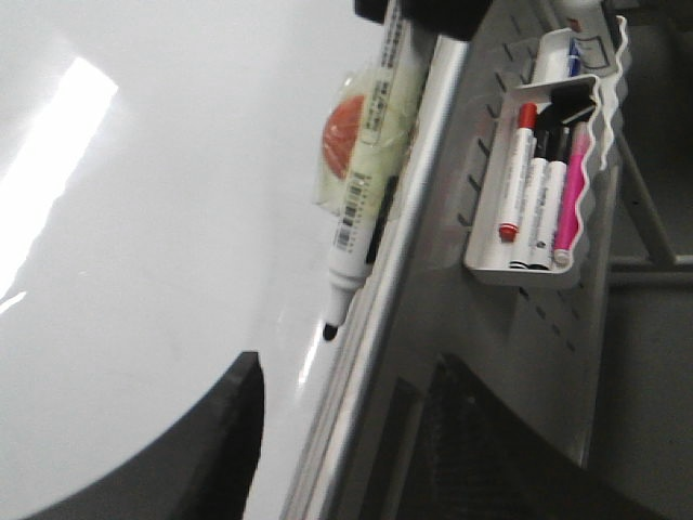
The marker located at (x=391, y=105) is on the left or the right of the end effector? right
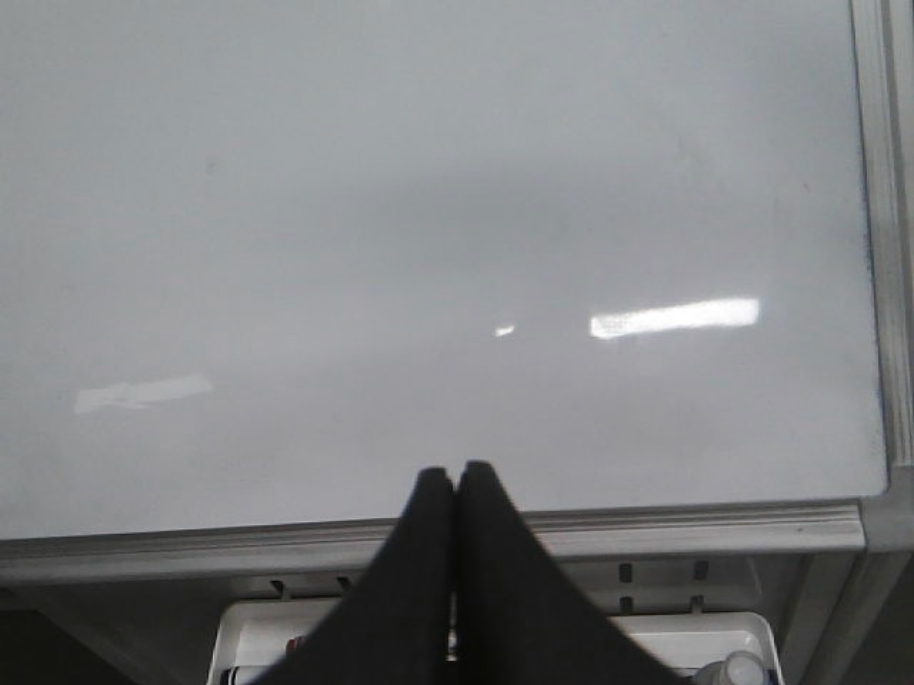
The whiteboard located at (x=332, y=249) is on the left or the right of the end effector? left
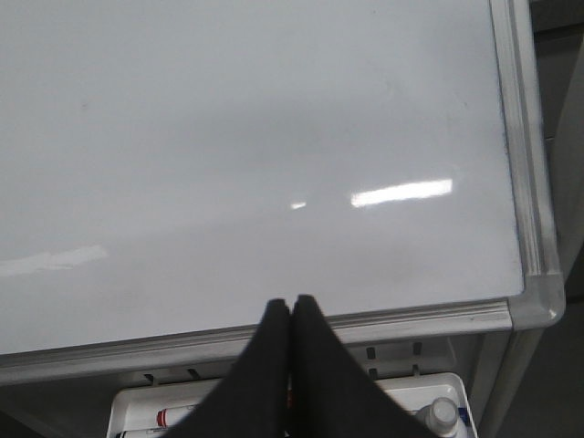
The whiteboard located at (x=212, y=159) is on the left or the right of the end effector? left
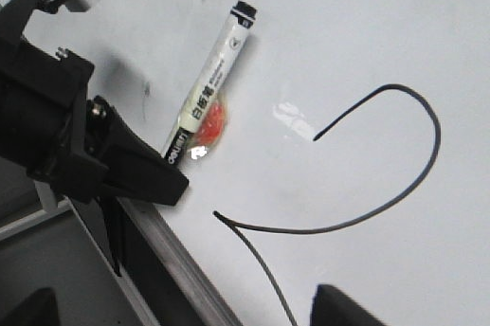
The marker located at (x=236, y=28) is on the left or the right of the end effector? right
